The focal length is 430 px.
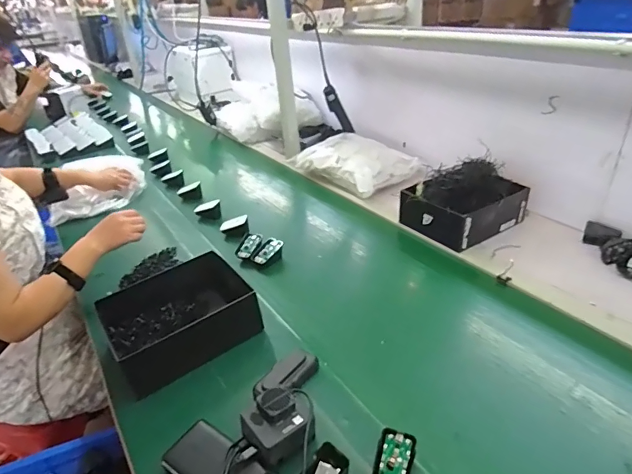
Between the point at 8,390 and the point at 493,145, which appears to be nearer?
the point at 8,390

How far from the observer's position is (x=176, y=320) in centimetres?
79.3

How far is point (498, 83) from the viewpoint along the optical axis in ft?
3.478

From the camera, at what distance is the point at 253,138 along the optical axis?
170.9 centimetres

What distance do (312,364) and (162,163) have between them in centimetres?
112.1

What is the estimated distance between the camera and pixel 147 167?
150.4 cm

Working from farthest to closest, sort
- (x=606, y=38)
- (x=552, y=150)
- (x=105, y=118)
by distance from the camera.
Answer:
(x=105, y=118) → (x=552, y=150) → (x=606, y=38)

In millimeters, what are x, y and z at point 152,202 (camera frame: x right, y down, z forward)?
(-494, -105, 1300)

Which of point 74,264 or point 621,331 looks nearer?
point 621,331

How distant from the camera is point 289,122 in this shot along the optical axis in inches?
55.26

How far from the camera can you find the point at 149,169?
1.490 meters

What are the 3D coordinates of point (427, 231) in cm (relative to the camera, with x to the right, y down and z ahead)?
(25.6, -1.3, 99.1)

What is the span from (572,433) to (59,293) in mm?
885

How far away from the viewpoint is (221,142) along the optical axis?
6.264 feet

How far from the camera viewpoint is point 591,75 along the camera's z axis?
87.6cm

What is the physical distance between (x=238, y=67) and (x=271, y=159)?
85.3 cm

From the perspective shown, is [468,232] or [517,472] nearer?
[517,472]

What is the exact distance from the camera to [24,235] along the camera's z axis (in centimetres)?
86.6

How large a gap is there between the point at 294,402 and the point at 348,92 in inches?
44.90

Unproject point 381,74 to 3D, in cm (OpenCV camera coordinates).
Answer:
(20.9, -51.6, 136.8)

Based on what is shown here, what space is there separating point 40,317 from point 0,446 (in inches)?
17.64

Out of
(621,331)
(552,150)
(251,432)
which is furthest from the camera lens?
(552,150)

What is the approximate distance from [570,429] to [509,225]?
546 mm
